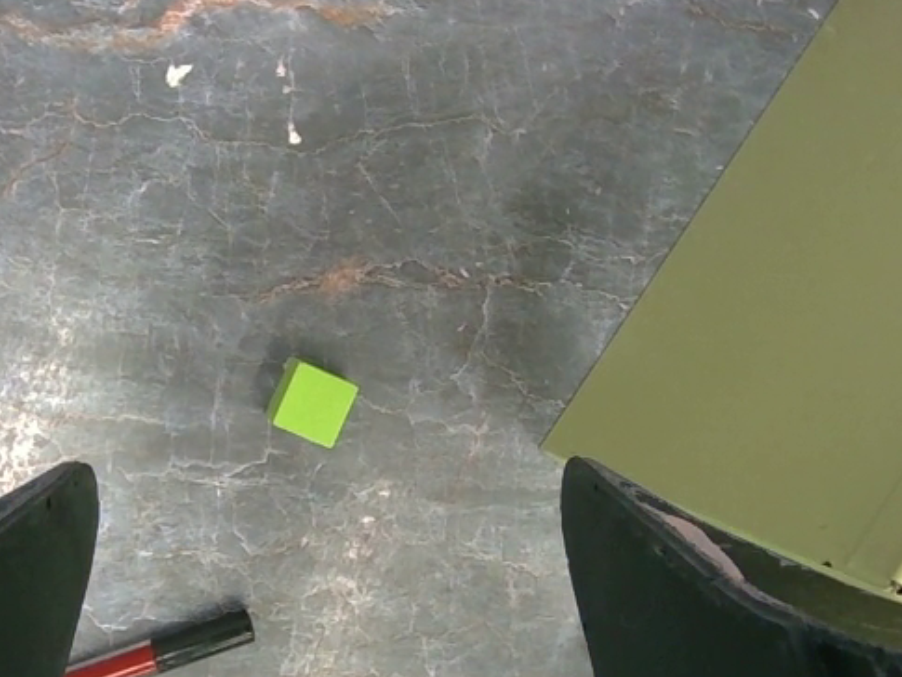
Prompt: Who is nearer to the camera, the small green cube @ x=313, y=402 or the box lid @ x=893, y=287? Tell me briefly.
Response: The box lid, I think.

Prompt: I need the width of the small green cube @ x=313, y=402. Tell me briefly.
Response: About 2.8 cm across.

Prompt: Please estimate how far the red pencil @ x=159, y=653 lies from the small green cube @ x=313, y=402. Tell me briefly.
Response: ~11.3 cm

